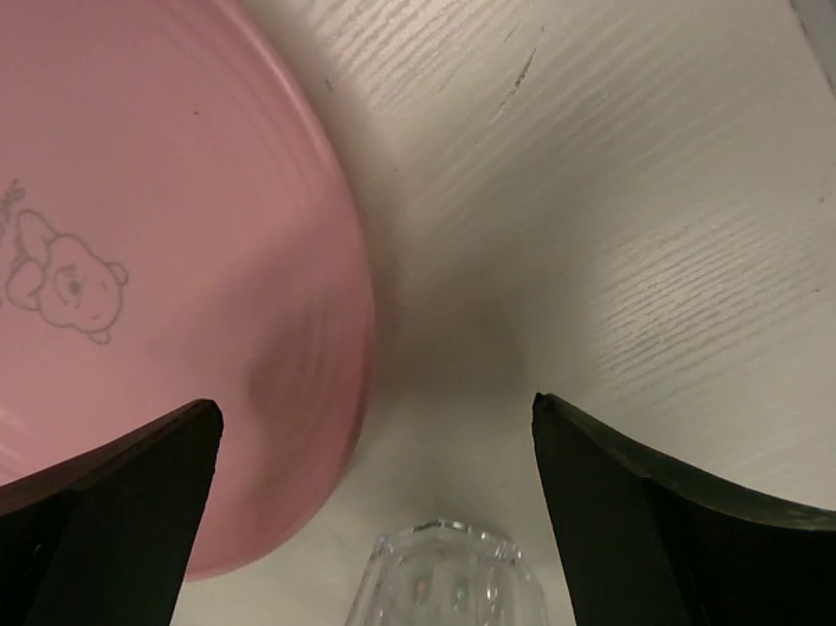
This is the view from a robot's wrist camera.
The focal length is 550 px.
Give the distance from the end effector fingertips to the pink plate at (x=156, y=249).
79 millimeters
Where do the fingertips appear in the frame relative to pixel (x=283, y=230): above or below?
below
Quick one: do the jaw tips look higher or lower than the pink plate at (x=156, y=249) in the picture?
lower
